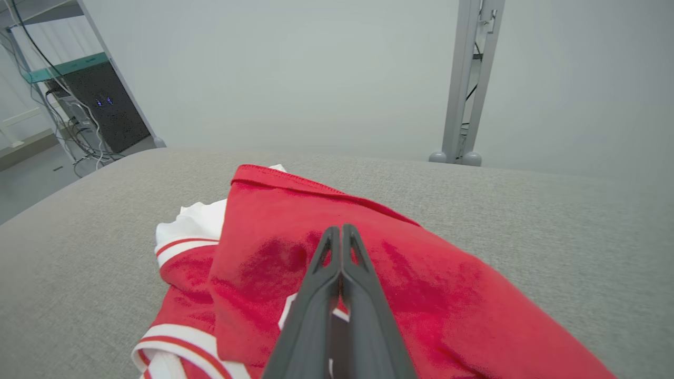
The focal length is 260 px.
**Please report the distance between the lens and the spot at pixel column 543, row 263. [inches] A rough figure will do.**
about 7 inches

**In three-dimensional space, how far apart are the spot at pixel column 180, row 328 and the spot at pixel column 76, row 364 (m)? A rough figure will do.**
about 0.10 meters

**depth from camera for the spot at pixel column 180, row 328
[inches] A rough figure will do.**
about 6 inches

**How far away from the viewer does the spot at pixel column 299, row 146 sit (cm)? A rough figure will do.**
about 73 centimeters

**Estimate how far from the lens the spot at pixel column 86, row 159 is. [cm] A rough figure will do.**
about 160 centimeters

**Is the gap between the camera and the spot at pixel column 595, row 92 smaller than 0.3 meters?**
no

